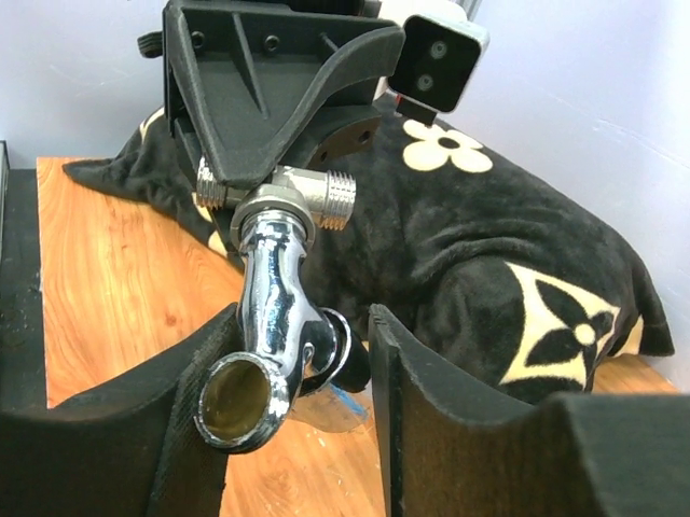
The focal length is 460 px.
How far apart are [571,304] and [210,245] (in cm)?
40.4

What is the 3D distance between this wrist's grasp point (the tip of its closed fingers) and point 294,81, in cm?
9.1

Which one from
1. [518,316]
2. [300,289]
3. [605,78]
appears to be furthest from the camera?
[605,78]

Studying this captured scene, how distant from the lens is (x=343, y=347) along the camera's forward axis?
12.9 centimetres

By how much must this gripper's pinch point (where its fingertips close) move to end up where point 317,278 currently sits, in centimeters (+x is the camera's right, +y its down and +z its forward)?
(-1.7, 0.2, 33.3)

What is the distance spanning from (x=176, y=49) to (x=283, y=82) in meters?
0.039

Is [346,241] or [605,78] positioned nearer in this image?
[346,241]

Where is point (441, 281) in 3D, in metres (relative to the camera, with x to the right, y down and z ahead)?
(0.089, 0.021, 0.432)

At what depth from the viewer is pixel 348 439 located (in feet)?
1.395

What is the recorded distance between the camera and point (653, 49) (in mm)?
596

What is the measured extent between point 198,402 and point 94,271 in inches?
18.60

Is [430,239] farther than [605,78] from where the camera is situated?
No

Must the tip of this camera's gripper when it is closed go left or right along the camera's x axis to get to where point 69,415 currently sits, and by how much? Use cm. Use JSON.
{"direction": "left", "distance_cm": 2.5}

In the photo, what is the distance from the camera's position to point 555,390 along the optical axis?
1.219 ft

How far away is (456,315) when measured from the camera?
0.418 meters

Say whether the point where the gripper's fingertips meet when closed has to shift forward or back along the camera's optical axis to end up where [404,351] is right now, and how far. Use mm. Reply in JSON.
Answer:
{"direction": "back", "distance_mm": 46}

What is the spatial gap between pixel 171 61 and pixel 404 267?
0.298 meters

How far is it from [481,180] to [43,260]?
0.474 meters

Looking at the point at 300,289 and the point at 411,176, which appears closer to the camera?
the point at 300,289

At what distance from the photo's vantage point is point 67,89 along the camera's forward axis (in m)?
0.631

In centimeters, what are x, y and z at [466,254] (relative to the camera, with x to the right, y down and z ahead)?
(11.0, -0.3, 42.5)

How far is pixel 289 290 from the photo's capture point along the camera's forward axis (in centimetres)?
11.8

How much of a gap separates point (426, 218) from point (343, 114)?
0.252m

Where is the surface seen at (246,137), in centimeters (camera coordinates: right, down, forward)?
(-3.2, -3.9, 14.8)

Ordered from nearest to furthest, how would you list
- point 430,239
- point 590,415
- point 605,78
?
point 590,415 < point 430,239 < point 605,78

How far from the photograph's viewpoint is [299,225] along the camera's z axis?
5.45 inches

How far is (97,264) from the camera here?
507 millimetres
